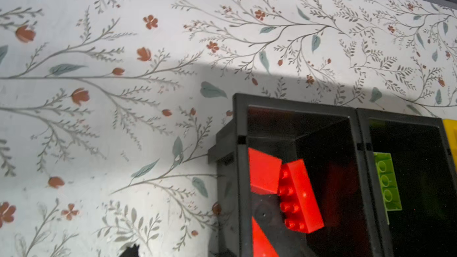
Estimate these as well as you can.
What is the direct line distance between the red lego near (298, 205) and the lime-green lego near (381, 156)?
It comes to 14.4 cm.

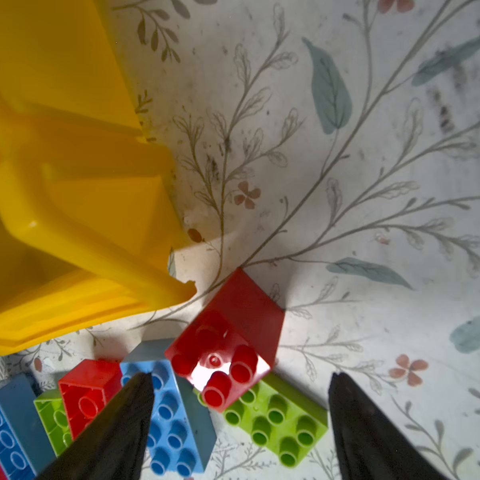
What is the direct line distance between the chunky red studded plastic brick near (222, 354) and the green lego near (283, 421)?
It comes to 5.7 cm.

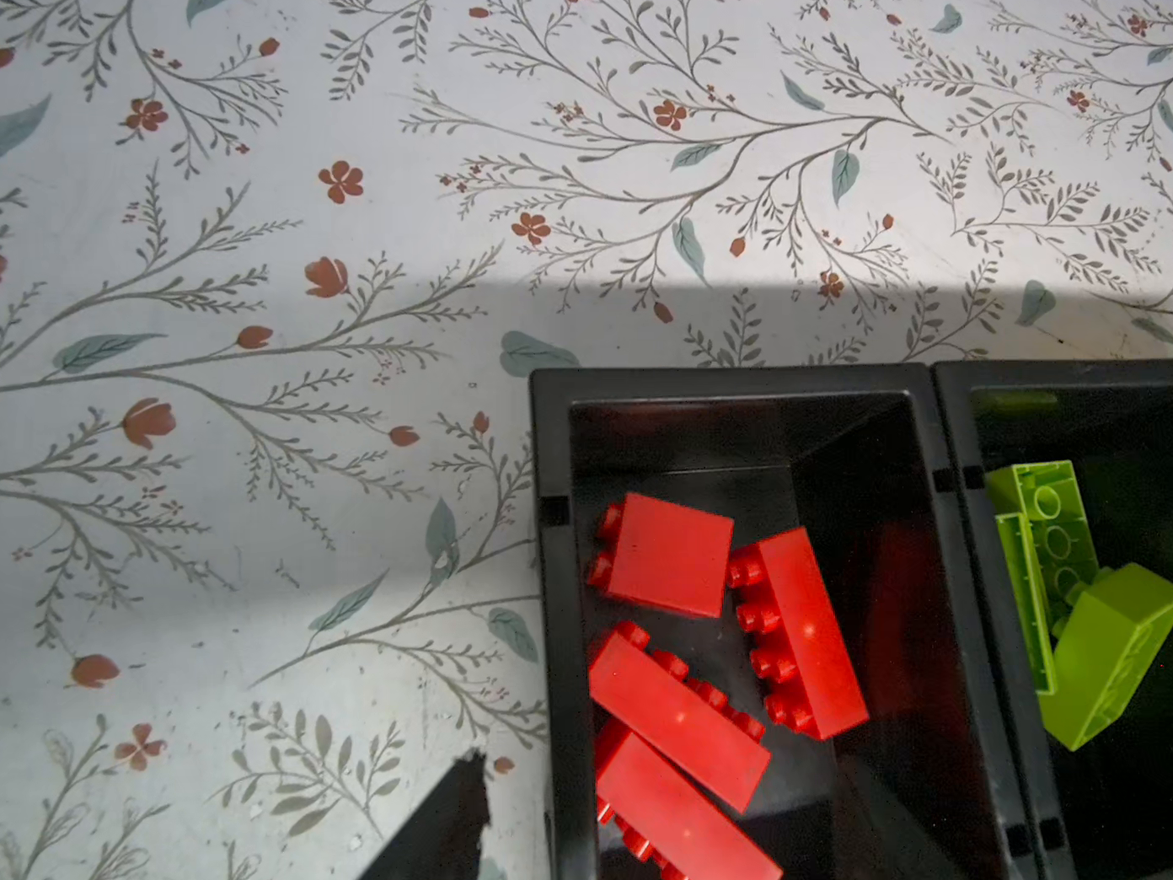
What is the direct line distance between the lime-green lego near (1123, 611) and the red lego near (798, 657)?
It comes to 11.3 cm.

